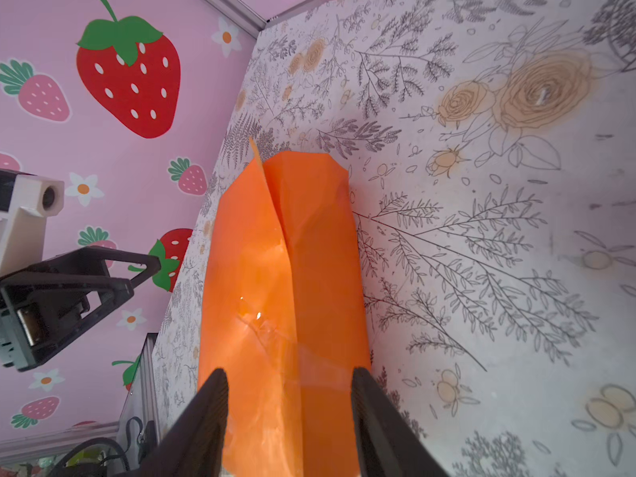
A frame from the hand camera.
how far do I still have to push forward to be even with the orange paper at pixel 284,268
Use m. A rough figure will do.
0.08
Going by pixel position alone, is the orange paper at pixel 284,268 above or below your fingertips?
above
